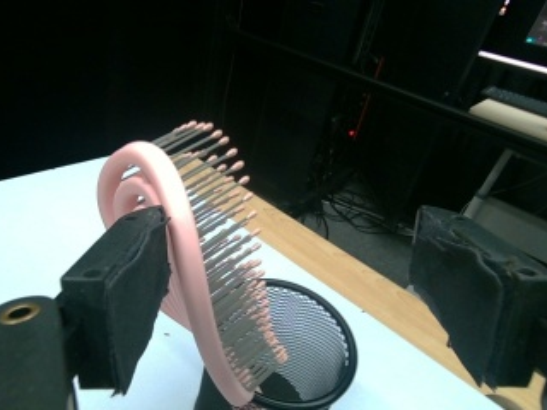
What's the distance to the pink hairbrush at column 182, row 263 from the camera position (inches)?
3.5
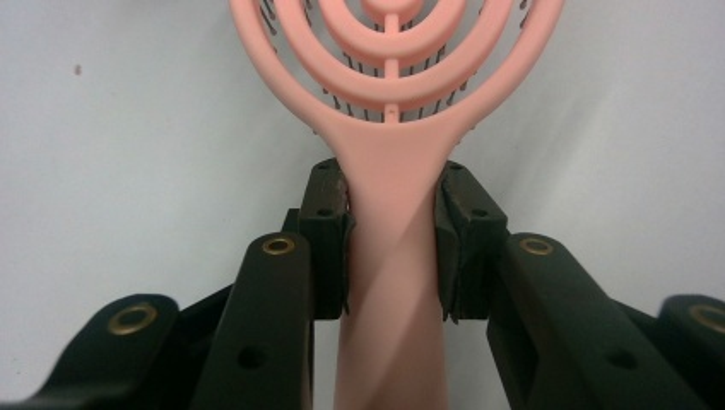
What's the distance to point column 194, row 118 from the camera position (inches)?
5.7
